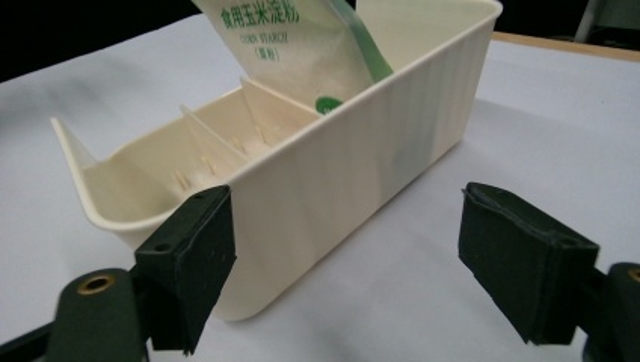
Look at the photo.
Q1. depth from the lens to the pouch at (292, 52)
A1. Around 18.7 centimetres.

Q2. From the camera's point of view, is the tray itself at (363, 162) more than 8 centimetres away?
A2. Yes.

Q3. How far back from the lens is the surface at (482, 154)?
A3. Around 23.4 centimetres.

